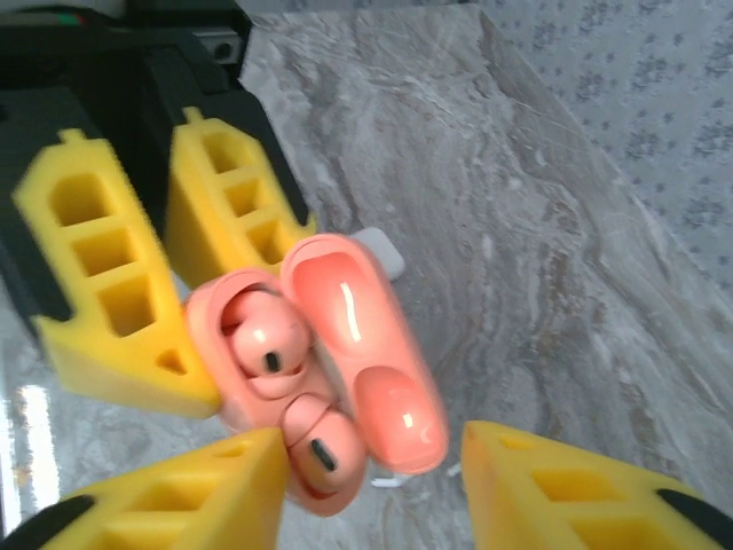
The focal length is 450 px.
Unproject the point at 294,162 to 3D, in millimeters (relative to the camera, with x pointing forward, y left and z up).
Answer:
(494, 82, 124)

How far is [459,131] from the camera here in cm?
57.5

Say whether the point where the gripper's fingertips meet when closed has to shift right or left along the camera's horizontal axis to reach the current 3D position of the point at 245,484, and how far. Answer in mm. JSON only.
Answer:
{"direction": "left", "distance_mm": 20}

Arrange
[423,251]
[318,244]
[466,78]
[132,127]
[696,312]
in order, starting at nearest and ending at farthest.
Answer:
[318,244] < [132,127] < [423,251] < [696,312] < [466,78]

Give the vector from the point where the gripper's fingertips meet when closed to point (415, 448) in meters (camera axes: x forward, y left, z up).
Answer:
(0.008, -0.010, -0.004)

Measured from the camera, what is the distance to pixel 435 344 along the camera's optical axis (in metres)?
0.418

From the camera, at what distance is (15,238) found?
8.4cm

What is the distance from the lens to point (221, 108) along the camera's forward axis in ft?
0.386

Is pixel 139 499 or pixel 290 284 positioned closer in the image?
pixel 139 499

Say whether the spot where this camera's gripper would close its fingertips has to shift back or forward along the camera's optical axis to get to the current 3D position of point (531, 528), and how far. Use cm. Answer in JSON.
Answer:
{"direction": "back", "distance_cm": 3.8}

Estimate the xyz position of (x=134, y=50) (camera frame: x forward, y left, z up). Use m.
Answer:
(0.111, 0.059, 0.056)

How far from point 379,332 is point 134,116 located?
90mm

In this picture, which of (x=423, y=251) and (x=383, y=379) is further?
(x=423, y=251)

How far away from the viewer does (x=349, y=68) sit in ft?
1.948

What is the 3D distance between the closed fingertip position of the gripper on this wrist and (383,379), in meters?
0.014

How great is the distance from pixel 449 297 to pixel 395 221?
101 mm

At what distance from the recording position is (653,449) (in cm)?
40.8

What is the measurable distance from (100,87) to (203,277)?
0.054m

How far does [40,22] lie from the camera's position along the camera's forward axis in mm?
101

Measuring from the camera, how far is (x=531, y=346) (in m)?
0.437

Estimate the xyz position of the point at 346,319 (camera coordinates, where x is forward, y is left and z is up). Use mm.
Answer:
(98, 5, -10)

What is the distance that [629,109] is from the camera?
0.586 metres

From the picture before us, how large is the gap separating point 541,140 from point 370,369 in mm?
589

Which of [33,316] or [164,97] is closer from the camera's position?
[33,316]

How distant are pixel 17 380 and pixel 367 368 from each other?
1.166ft

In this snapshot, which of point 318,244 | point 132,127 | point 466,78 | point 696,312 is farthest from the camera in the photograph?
point 466,78
